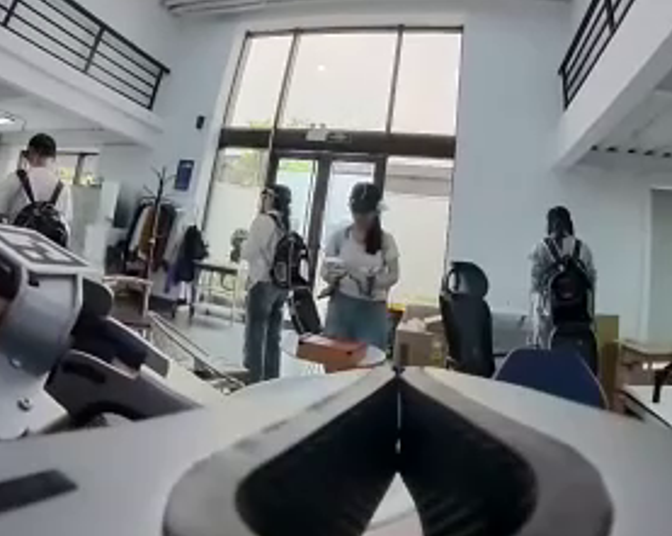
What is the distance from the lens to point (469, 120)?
3.90 meters

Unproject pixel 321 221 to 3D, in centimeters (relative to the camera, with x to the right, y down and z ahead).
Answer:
(-19.5, -58.1, 472.3)

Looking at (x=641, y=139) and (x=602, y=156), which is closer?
(x=641, y=139)

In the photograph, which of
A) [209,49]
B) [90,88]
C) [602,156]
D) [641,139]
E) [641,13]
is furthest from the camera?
[209,49]

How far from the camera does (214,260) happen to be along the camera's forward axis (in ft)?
16.77

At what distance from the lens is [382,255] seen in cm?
206.2

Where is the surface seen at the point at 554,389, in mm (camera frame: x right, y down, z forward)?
(770, 477, 1198)

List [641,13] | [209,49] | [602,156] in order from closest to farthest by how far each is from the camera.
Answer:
[641,13] → [602,156] → [209,49]

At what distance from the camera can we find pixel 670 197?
305.6 centimetres

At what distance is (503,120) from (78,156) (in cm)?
713.0

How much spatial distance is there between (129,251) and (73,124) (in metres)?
2.57

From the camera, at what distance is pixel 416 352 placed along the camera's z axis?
335.3cm

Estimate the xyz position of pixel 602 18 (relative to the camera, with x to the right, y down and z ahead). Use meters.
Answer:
(2.266, -2.090, 2.132)

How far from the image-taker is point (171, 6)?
15.582ft

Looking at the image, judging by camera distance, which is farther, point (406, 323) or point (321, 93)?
point (321, 93)

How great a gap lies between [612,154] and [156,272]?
5760mm

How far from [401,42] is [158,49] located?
380.8 cm

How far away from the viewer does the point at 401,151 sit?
4353 millimetres

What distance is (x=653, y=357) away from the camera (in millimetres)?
2619

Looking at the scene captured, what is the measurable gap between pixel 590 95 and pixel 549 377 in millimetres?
2394

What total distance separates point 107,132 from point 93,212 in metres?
1.32

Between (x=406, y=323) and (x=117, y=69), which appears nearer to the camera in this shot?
(x=406, y=323)

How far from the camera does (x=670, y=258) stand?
3.08 meters
